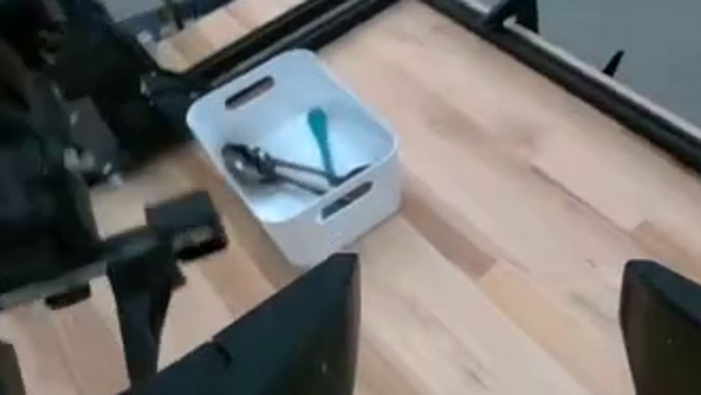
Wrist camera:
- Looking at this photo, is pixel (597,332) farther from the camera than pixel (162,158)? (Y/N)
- N
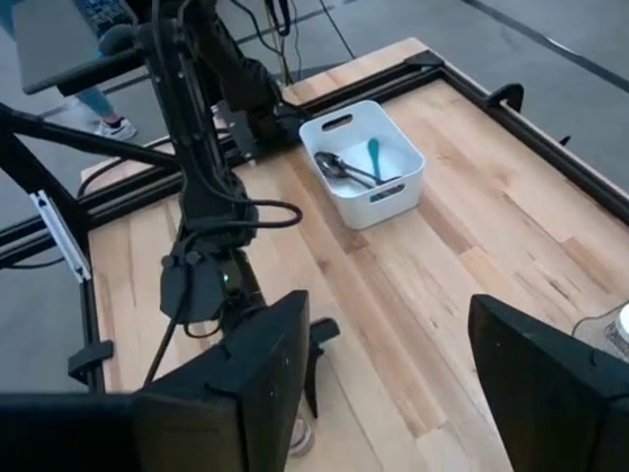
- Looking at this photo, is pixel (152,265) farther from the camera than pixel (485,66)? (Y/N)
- N
